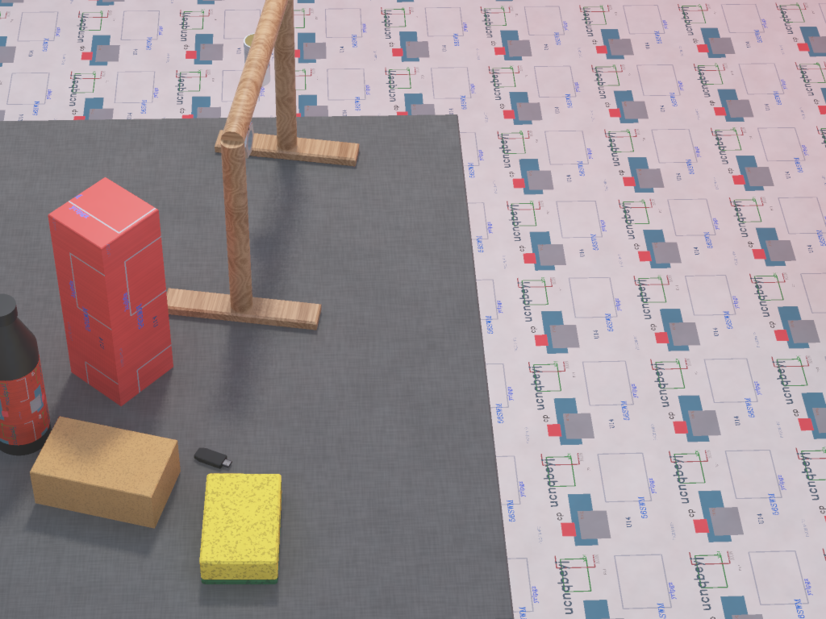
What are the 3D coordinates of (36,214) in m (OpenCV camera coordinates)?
(-0.408, -0.103, 2.030)

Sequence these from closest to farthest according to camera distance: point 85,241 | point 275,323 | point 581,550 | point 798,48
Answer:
1. point 85,241
2. point 275,323
3. point 581,550
4. point 798,48

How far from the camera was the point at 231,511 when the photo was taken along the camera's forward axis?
169.6 centimetres

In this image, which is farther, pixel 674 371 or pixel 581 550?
pixel 674 371

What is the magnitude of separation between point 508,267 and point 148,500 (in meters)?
1.696

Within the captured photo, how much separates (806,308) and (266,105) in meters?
1.111

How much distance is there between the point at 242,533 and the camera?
1678 mm

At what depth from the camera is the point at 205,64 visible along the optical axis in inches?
146.84

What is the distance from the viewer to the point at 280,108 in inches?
81.13

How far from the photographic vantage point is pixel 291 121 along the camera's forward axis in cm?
207.4

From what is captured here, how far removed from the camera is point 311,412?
6.003 ft

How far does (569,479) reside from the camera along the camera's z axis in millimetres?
2966

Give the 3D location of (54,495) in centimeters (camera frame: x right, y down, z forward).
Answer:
(-33.0, 17.1, 172.2)

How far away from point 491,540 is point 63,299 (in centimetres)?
46.7

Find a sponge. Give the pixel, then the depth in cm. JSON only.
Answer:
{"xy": [241, 529], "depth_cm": 168.1}

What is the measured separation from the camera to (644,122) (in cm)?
362.6

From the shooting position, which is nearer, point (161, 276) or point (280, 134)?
point (161, 276)

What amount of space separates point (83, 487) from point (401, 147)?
2.027 feet
